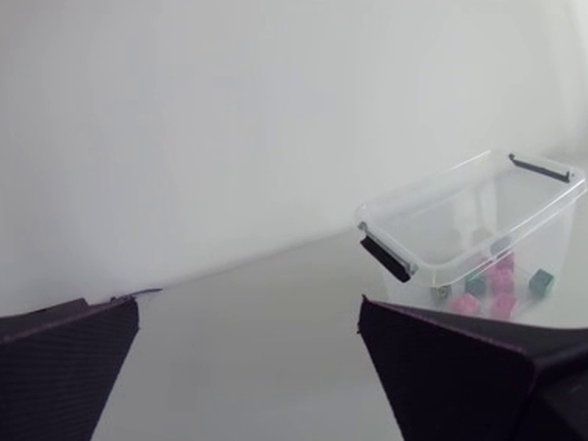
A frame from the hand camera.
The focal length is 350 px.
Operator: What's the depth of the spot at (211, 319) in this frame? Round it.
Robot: Around 63 cm
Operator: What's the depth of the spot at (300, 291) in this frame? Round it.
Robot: Around 63 cm
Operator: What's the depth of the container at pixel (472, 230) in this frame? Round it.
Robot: Around 49 cm
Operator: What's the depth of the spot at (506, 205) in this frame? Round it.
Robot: Around 48 cm
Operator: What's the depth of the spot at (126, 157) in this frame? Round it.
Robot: Around 67 cm
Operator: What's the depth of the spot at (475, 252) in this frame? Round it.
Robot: Around 29 cm
